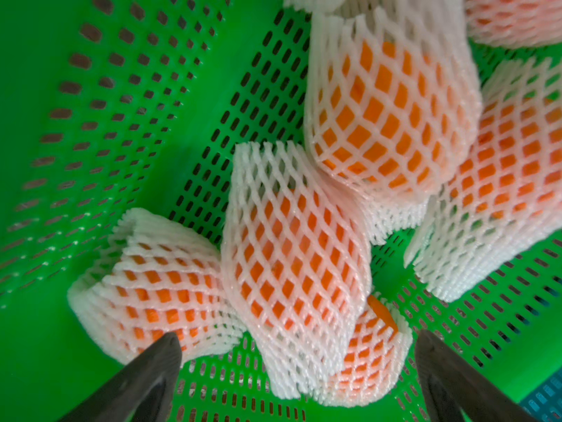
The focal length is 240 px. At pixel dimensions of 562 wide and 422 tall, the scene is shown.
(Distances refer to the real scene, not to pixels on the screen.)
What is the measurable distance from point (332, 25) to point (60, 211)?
0.114 m

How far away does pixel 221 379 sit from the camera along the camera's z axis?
0.163 metres

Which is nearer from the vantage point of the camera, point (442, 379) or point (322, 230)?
point (442, 379)

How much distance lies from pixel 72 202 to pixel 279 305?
0.089 metres

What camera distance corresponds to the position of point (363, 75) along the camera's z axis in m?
0.083

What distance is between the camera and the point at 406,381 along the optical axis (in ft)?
0.558

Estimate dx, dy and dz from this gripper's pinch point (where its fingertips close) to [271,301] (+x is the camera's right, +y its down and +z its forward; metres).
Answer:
(-0.010, -0.011, 0.013)

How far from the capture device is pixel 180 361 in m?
0.101

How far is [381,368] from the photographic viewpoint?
0.465ft

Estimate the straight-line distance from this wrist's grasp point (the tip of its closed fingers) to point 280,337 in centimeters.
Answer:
2.0

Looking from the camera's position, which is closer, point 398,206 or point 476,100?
point 476,100

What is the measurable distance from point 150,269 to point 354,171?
0.329ft

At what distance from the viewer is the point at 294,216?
0.106 m

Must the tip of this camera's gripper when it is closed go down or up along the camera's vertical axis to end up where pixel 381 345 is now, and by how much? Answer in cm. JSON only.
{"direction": "down", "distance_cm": 2.7}

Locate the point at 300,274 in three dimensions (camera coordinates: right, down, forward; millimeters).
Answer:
(9, 27, 106)

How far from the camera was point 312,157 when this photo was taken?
0.366 ft

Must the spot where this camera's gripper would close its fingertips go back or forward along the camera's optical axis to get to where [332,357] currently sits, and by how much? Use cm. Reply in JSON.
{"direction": "forward", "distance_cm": 2.9}

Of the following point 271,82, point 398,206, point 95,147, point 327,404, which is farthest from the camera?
point 327,404

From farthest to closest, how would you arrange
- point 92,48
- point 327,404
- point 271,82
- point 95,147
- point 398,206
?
point 327,404
point 271,82
point 398,206
point 95,147
point 92,48

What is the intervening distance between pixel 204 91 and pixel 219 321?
0.120 meters

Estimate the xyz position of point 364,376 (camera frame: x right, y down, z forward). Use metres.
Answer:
(0.052, 0.096, 0.143)

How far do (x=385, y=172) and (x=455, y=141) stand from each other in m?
0.031

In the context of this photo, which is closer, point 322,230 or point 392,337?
point 322,230

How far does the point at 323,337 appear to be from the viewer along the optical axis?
116 mm

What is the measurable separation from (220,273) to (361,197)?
0.272 ft

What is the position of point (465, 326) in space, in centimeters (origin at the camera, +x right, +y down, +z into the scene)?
(12.5, 7.3, 15.2)

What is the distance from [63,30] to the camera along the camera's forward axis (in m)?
0.055
